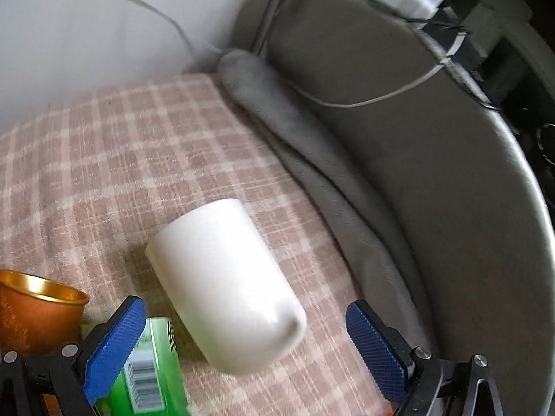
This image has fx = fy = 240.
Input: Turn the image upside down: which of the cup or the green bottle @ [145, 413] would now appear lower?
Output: The cup
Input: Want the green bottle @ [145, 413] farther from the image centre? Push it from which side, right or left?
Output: Right
